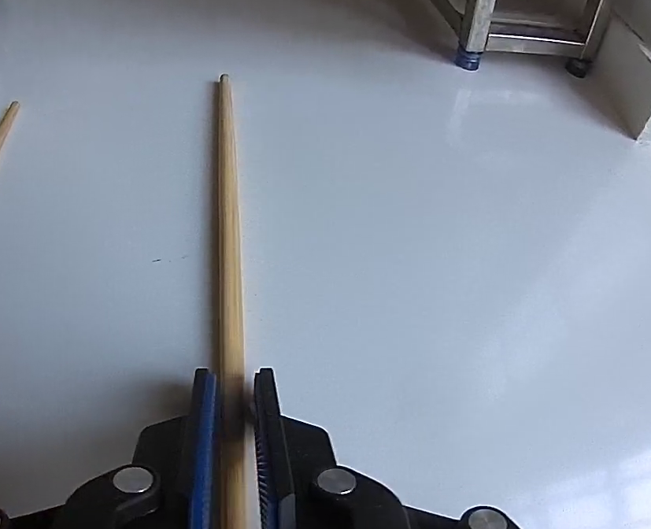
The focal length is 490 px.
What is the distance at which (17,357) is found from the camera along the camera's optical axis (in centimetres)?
12.6

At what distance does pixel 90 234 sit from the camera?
152 mm

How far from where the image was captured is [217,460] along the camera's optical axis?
4.56 inches

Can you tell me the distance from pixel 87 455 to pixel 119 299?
0.163 feet

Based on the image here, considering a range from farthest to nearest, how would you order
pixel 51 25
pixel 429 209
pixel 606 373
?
1. pixel 51 25
2. pixel 429 209
3. pixel 606 373

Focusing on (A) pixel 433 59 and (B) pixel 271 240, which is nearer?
(B) pixel 271 240

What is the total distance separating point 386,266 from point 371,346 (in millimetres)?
28

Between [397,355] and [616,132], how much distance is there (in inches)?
6.59

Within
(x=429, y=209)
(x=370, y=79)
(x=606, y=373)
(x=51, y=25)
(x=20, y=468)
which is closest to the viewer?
(x=20, y=468)

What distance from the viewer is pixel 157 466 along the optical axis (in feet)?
0.264

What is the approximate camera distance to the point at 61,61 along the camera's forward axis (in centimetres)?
20.9

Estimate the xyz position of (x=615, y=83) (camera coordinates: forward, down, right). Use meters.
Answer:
(0.204, -0.091, 0.154)

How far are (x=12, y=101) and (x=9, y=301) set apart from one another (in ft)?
0.393

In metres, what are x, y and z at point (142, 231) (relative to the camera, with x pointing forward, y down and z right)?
(0.154, -0.011, -0.061)

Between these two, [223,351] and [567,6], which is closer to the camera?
[223,351]

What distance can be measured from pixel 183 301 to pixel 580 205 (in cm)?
15.4

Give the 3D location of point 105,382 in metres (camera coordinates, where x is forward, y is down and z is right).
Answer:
(0.125, 0.034, -0.062)

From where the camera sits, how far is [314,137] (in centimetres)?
18.2

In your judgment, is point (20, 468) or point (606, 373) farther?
point (606, 373)

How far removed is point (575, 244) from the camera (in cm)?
16.3

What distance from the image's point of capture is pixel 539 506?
11.5 cm

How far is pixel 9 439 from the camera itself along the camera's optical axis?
11.2 centimetres

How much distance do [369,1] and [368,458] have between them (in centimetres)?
23.4
